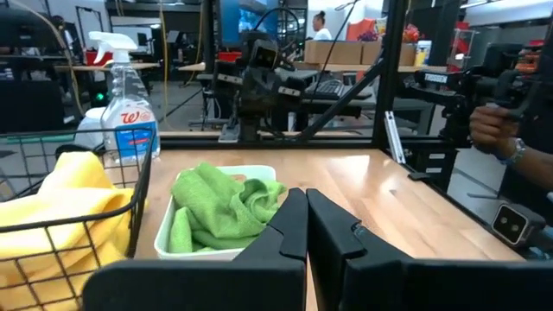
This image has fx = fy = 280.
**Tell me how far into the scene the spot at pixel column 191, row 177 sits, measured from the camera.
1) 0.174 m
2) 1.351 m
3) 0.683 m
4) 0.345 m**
4

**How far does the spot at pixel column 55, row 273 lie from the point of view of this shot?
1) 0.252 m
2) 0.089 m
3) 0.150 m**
1

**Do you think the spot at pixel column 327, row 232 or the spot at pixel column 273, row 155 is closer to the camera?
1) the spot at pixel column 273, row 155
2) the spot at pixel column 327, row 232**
2

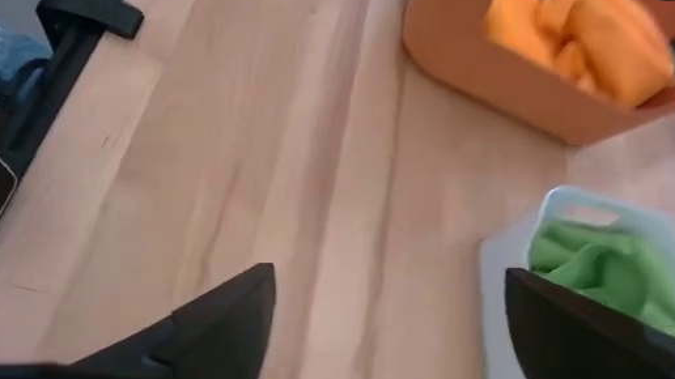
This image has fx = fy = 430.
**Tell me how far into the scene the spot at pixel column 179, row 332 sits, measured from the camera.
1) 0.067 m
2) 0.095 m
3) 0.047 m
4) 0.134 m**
1

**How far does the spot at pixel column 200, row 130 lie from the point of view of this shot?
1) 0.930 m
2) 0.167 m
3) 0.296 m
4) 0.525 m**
3

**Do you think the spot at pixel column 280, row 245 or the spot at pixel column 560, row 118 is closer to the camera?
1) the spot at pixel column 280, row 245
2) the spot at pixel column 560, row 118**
1

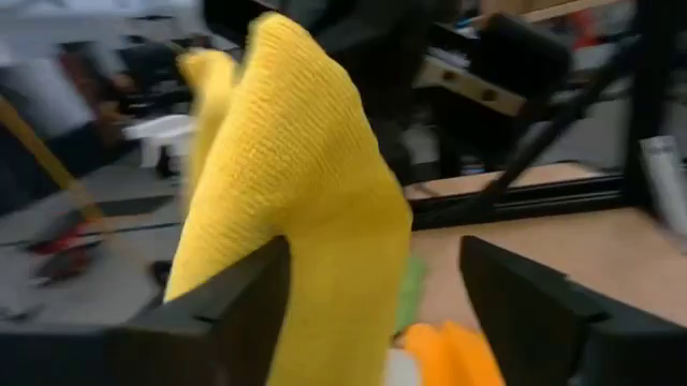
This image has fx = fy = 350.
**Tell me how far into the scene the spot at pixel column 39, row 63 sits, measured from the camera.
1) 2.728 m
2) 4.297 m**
2

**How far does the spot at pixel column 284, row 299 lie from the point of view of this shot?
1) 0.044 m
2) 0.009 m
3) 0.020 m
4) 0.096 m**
4

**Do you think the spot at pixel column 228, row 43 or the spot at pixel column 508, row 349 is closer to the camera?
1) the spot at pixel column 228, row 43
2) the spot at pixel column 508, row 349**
2

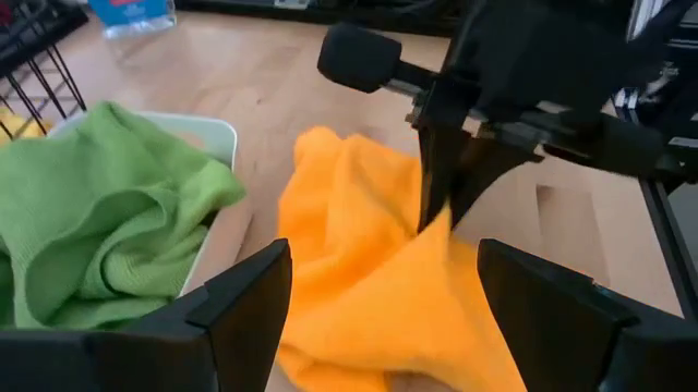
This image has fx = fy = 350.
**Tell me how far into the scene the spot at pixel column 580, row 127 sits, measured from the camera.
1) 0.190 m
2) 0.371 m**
1

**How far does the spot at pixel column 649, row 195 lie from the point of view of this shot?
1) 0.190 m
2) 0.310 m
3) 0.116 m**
2

